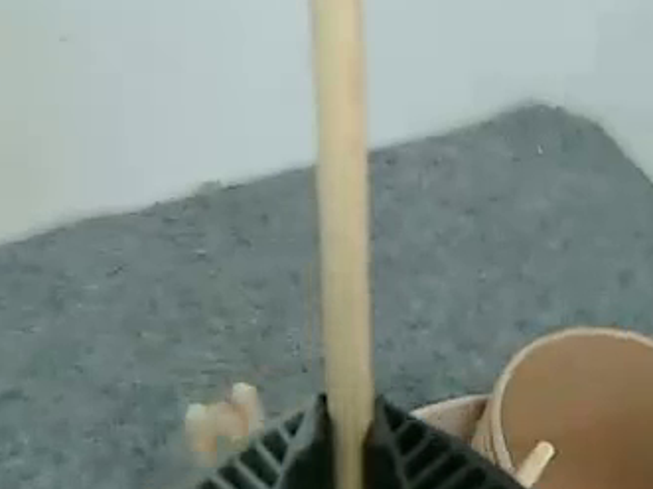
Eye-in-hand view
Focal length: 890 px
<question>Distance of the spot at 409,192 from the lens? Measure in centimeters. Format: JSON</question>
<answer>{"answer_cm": 53.3}</answer>
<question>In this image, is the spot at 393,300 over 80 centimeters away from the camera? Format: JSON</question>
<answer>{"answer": false}</answer>
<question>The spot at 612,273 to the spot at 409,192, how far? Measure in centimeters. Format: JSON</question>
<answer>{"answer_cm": 13.6}</answer>
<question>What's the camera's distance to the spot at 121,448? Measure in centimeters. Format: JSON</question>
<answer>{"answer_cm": 37.6}</answer>
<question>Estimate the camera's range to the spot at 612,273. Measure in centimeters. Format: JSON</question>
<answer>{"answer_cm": 53.6}</answer>
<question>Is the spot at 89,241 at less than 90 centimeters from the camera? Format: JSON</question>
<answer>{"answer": true}</answer>
